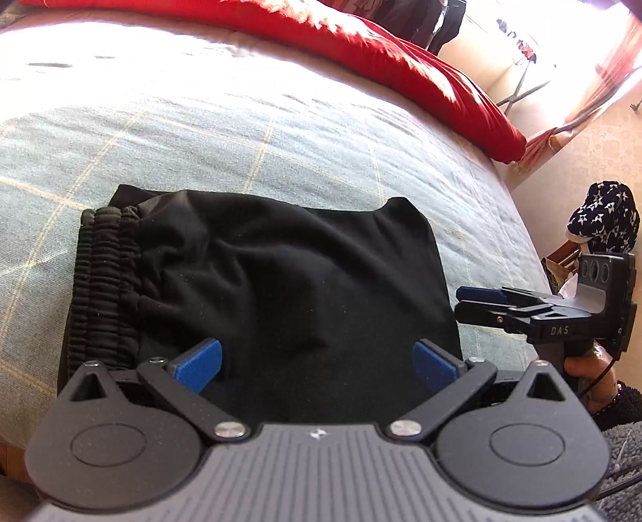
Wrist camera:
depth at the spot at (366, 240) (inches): 12
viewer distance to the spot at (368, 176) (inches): 15
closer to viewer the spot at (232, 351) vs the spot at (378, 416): spot at (232, 351)
